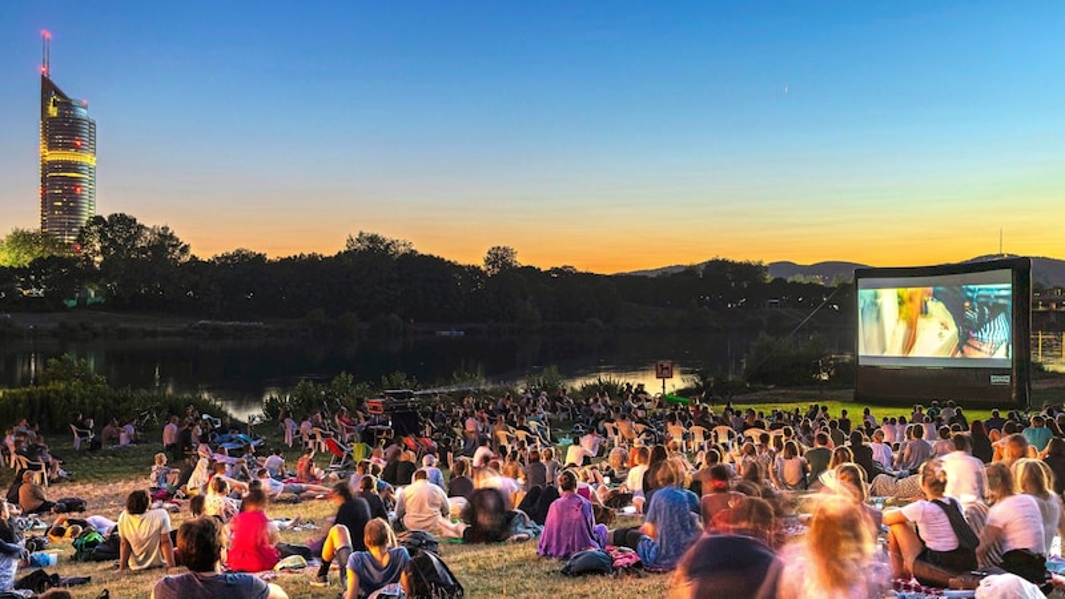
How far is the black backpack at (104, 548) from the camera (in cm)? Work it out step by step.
Edges: (116, 531), (89, 560)
True span ≈ 36.5 cm
Apparent span = √((116 − 89)² + (560 − 531)²) = 40 px
Focal length ≈ 890 px
Depth = focal length × true span ÷ apparent span = 890 × 36.5 ÷ 40 = 812.1 cm
